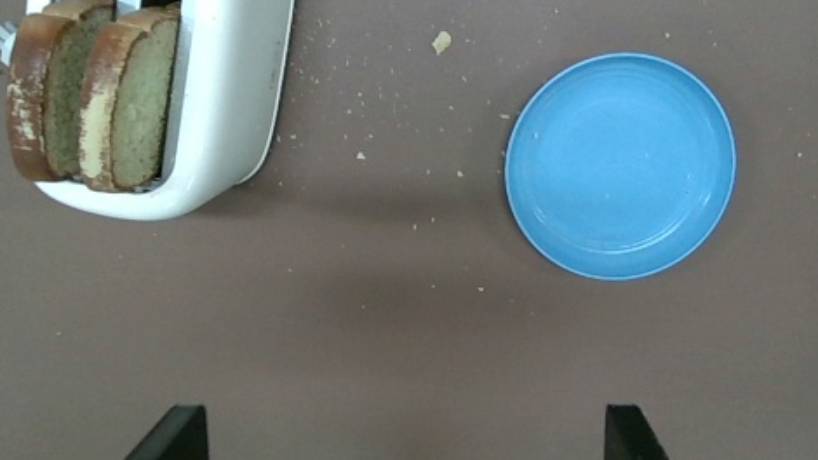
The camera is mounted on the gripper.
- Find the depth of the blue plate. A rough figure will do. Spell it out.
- twenty-three inches
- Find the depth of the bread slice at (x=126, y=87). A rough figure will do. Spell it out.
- fifteen inches
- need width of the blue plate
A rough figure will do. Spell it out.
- eight inches
